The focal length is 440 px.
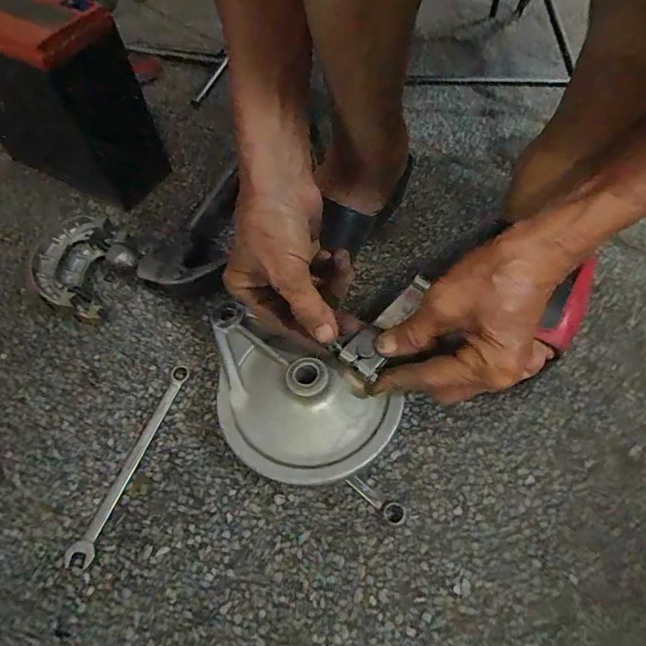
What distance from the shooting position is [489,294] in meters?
0.238

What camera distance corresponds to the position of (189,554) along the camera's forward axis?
0.303 meters

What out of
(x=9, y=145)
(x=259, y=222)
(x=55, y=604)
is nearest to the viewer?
(x=259, y=222)

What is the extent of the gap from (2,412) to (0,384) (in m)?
0.026

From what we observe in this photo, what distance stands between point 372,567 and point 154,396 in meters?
0.213

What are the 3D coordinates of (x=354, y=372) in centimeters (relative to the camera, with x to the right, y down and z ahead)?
(2.2, 3.6, 31.2)

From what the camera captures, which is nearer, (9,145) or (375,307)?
(375,307)

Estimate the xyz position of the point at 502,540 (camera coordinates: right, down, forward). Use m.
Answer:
(0.123, 0.149, 0.299)

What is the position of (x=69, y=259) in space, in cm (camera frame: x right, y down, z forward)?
(-23.7, -5.9, 40.9)

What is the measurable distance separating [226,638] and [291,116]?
332 millimetres

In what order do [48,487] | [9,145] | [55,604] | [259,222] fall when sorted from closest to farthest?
1. [259,222]
2. [55,604]
3. [48,487]
4. [9,145]

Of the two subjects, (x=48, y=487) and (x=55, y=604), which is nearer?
(x=55, y=604)

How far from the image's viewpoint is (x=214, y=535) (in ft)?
1.013

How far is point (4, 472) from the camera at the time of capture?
0.334m

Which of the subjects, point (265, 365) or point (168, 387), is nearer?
point (265, 365)

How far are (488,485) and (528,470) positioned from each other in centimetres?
3.2

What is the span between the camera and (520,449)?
1.077ft

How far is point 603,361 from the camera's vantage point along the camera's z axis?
363 millimetres

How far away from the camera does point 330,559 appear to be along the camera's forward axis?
29.7 centimetres

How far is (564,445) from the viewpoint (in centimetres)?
32.9

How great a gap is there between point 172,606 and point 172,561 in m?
0.026

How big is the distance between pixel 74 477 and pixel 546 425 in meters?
0.363

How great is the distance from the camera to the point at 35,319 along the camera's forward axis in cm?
40.2
